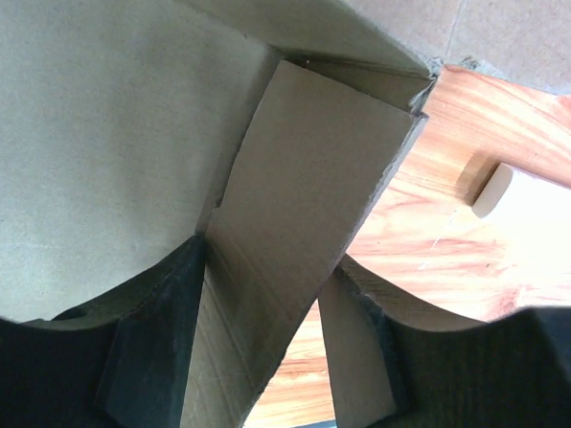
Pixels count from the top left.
* **the brown cardboard paper box at pixel <116, 85> left-right relation to gripper:** left
* **the brown cardboard paper box at pixel <116, 85> approach depth from fingertips:** 0.015 m
